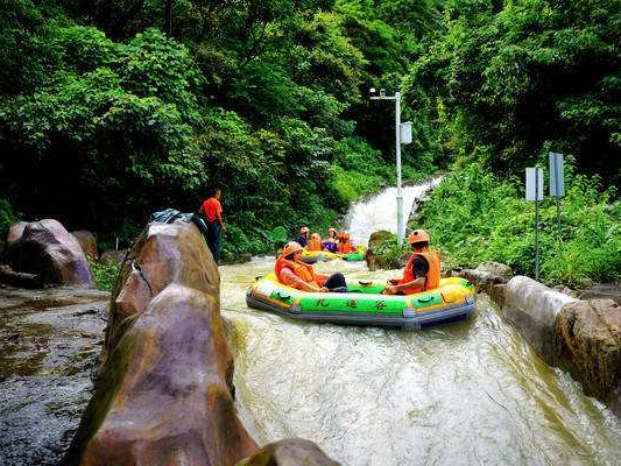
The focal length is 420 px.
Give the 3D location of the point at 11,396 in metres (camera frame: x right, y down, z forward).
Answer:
(-2.02, 1.11, 2.82)

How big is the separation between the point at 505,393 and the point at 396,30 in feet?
107

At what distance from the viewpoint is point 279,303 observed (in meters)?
6.17

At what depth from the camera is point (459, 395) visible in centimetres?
403

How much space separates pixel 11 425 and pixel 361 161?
27699mm

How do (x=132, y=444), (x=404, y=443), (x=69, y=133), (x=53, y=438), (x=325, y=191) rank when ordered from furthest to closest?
(x=325, y=191) > (x=69, y=133) > (x=404, y=443) > (x=53, y=438) > (x=132, y=444)

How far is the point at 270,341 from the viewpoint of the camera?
5198 millimetres

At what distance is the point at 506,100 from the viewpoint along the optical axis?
41.8ft

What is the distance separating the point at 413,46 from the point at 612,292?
3040 centimetres

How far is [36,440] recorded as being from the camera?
241 centimetres

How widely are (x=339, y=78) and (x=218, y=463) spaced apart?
20785mm

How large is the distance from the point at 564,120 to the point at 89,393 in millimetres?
12918

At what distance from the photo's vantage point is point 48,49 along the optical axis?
700 centimetres

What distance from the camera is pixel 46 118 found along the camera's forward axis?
8.26m

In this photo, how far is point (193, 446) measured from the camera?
6.47 feet

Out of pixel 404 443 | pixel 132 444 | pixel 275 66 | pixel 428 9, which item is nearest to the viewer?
pixel 132 444

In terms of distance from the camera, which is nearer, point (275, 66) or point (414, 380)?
point (414, 380)

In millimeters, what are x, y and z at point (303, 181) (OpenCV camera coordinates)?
(-314, -2299, 18654)

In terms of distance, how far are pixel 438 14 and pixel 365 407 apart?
36.5 metres

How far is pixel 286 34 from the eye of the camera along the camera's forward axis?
14.9 m

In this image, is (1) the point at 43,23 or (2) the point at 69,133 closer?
(1) the point at 43,23

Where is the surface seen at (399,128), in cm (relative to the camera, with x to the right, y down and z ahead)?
(269, -317, 1282)

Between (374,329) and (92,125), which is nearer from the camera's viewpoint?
(374,329)
